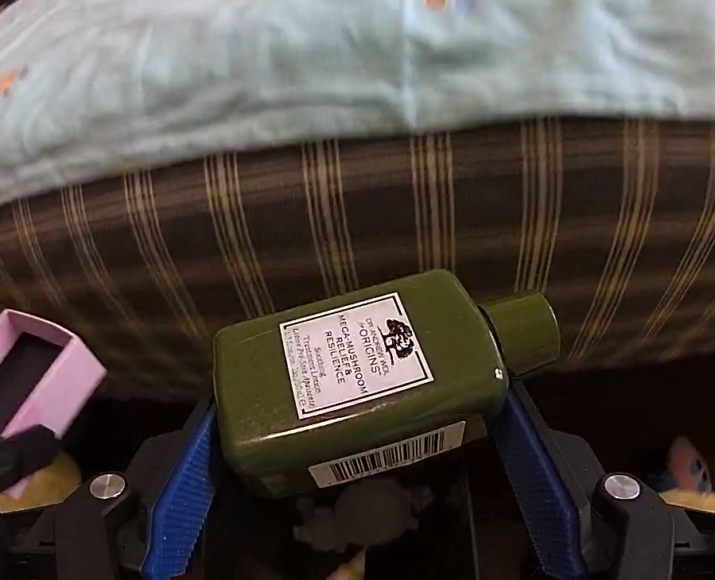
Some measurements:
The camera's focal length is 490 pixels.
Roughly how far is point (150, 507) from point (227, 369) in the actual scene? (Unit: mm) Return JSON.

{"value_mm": 41}

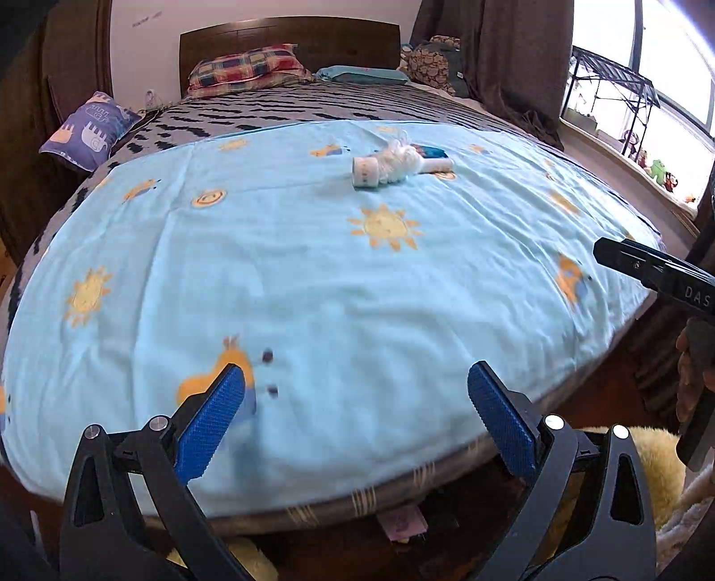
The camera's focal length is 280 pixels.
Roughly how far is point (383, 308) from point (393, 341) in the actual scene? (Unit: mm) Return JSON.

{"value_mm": 23}

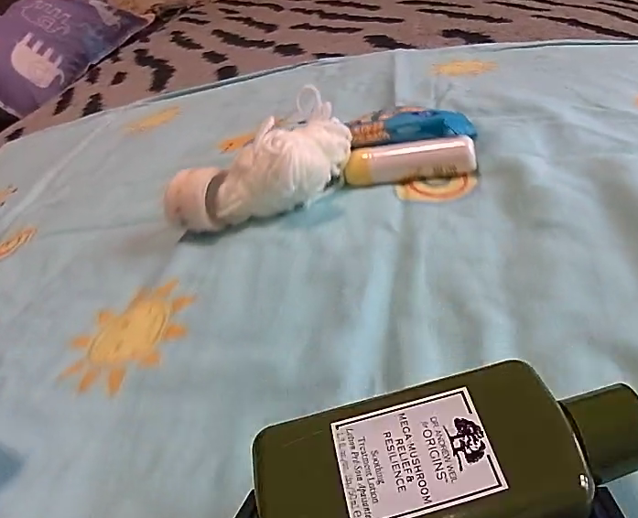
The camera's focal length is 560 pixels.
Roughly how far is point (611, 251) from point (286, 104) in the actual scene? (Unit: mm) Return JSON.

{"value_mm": 318}

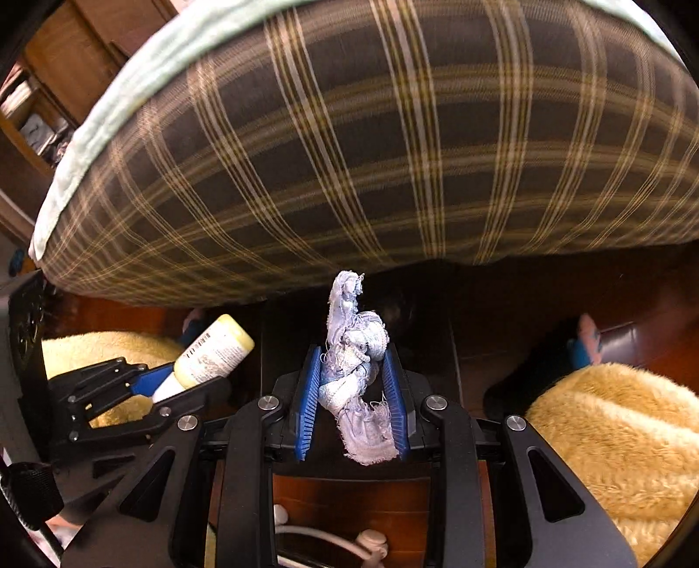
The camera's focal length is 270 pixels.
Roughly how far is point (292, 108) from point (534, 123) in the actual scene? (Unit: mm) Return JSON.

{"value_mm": 97}

